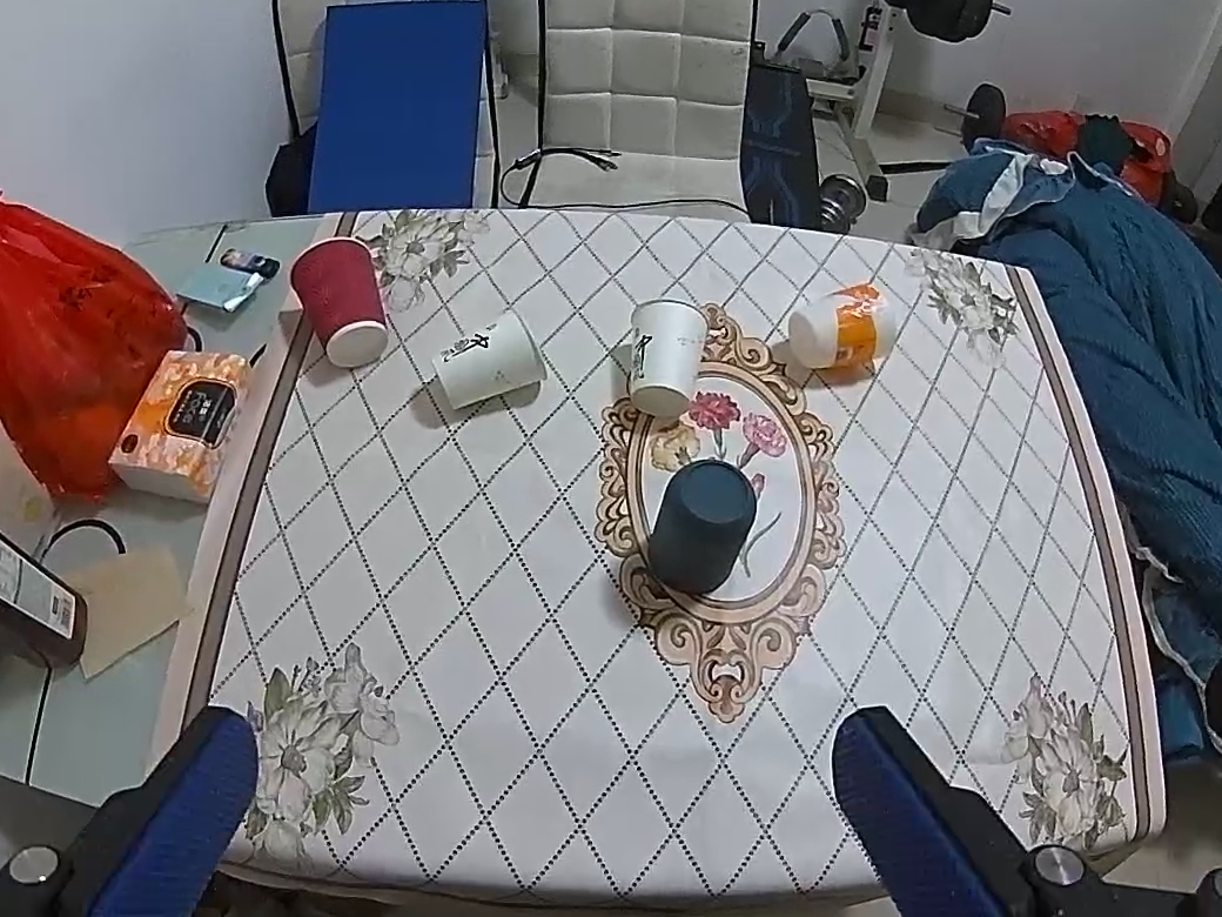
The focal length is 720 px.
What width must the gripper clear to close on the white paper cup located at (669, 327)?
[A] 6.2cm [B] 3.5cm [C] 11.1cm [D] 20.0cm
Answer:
A
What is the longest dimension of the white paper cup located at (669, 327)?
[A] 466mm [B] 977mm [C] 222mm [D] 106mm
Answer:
D
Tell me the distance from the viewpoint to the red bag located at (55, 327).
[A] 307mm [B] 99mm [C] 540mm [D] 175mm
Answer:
C
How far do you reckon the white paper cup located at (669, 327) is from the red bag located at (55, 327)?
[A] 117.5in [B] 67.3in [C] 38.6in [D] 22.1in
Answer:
D
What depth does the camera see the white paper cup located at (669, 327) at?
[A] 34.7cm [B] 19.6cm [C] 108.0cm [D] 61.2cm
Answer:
D
